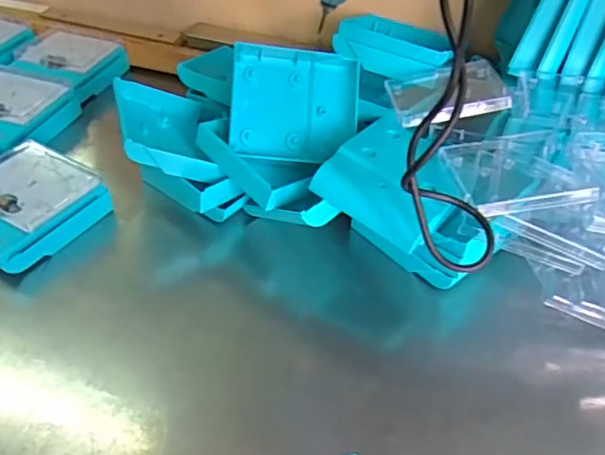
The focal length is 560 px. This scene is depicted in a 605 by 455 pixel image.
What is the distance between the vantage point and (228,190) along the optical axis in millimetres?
505

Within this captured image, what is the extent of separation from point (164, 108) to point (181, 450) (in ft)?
1.077

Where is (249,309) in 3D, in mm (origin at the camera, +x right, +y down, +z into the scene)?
(-44, 69, 475)

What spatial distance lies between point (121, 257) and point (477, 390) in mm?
320

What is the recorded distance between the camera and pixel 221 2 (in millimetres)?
694

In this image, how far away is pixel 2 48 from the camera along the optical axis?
69.1 cm

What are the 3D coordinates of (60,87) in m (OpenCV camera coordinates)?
(-0.264, -0.153, 0.616)

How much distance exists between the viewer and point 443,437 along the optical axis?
15.33 inches

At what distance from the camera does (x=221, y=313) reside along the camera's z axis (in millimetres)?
468

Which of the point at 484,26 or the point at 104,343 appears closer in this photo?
the point at 104,343

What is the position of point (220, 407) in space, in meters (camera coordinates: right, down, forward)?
(-0.058, 0.126, 0.396)

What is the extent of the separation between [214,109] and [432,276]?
282mm

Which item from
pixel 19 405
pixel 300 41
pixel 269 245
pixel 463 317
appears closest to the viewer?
pixel 19 405

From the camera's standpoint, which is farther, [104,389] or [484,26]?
[484,26]

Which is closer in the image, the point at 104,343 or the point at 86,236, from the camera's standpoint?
the point at 104,343

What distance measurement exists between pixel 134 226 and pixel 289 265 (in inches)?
5.90

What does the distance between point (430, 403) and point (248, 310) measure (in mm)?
163

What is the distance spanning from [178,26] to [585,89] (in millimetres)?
501

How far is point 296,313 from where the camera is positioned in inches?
18.77

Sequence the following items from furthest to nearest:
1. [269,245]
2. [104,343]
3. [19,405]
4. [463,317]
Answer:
[269,245] → [463,317] → [104,343] → [19,405]

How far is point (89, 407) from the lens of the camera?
0.385 meters

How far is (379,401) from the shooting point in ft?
1.336

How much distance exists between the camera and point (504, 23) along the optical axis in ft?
1.965
